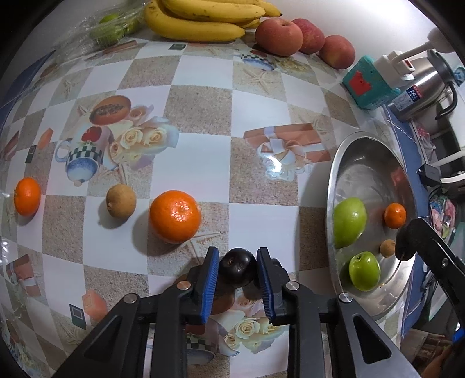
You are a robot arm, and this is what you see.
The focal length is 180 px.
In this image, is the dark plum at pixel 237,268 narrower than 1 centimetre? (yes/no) No.
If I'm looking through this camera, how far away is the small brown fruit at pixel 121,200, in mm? 108 millimetres.
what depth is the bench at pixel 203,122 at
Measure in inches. 6.0 inches.
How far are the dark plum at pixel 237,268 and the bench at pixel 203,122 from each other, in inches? 5.1 inches.
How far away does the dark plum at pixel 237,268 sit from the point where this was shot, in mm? 115 millimetres.
